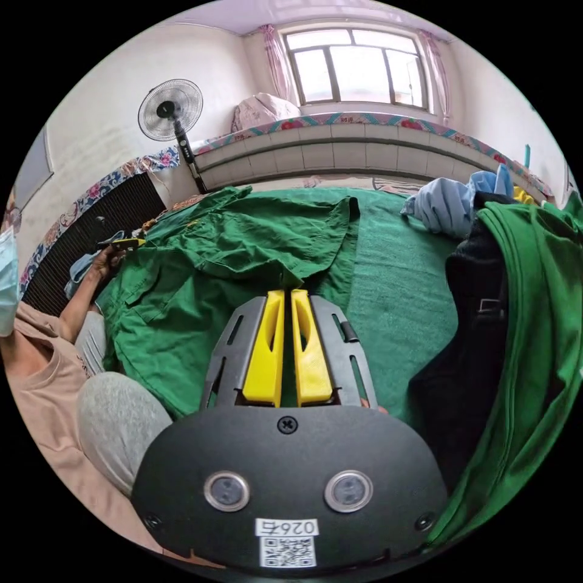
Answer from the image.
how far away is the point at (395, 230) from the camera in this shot Depth: 40.9 cm.
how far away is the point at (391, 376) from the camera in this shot Depth: 21.2 cm.
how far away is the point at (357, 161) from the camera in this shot Depth: 111.0 cm.
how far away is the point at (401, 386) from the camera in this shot Depth: 20.0 cm.
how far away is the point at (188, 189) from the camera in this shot Depth: 148.0 cm.
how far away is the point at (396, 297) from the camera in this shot Depth: 28.8 cm.
